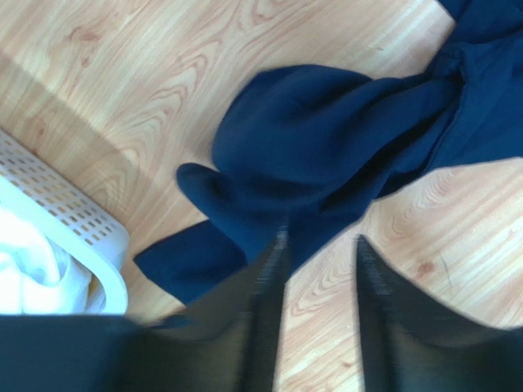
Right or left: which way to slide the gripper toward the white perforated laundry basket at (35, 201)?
Left.
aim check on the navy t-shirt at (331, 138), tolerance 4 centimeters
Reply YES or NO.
NO.
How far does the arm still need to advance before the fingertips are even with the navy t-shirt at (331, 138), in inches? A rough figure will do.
6 inches.
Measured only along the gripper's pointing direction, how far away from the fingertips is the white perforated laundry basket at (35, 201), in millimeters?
79 millimeters.
